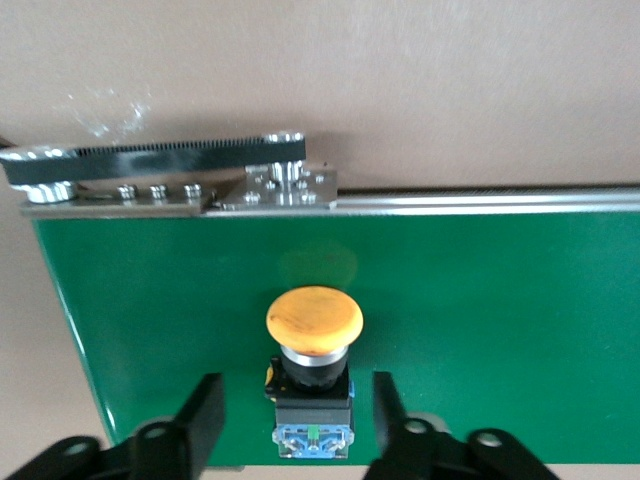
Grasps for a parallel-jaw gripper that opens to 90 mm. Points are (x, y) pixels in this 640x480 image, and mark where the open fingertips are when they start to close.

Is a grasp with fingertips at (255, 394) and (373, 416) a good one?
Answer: Yes

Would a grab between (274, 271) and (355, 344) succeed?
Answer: No

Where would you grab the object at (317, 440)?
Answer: [[246, 367], [373, 372]]

